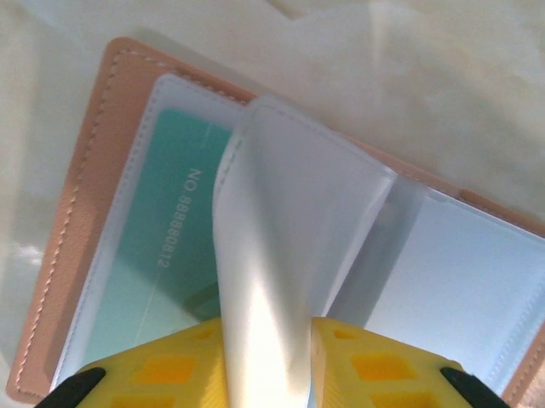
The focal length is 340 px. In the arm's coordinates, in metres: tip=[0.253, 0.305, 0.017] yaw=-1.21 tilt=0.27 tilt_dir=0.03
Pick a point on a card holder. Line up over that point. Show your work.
Card holder: pixel (81, 212)
Spot straight below the gripper: (274, 333)
Offset right in the picture: about -0.052 m
Offset up in the picture: about 0.033 m
Picture right, in the arm's axes = (cos(yaw), sin(yaw)) = (cos(-1.21), sin(-1.21)) = (0.353, -0.936)
Picture up, in the arm's axes = (-sin(yaw), cos(yaw)) = (0.936, 0.353)
Move = offset right * picture right + offset up * picture up = -0.052 * (0.353, -0.936) + 0.033 * (0.936, 0.353) = (0.013, 0.060) m
Goal = tip + move = (0.253, 0.305) + (0.013, 0.060) = (0.266, 0.365) m
Length of the move = sqrt(0.013^2 + 0.060^2) = 0.061 m
Lined up before moving (within 0.02 m)? 0.061 >= 0.02, so no
